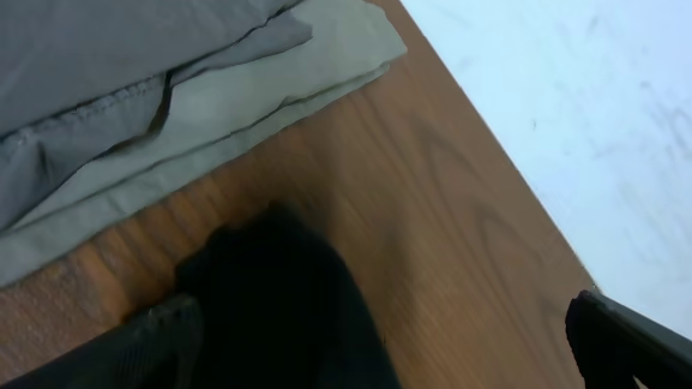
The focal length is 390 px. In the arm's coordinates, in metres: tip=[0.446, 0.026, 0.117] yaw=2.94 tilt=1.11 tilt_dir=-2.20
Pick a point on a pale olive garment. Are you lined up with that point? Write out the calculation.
Pale olive garment: pixel (300, 67)
Spot straight below the gripper: (210, 344)
Gap right in the picture ≈ 0.015 m
Gap up in the picture ≈ 0.163 m
Picture right, in the arm's axes = (cos(yaw), sin(yaw)) = (cos(2.94), sin(2.94)) = (-0.980, 0.200)
Picture up, in the arm's axes = (-sin(yaw), cos(yaw)) = (-0.200, -0.980)
Move = gap right × picture right + gap up × picture up = 0.015 × (-0.980, 0.200) + 0.163 × (-0.200, -0.980) = (-0.047, -0.157) m
Target = tip + move = (0.446, 0.026) + (-0.047, -0.157) = (0.399, -0.131) m
Length of the move = √((-0.047)² + (-0.157)²) = 0.164 m
Lined up (within 0.02 m)? 0.164 ≥ 0.02, so no
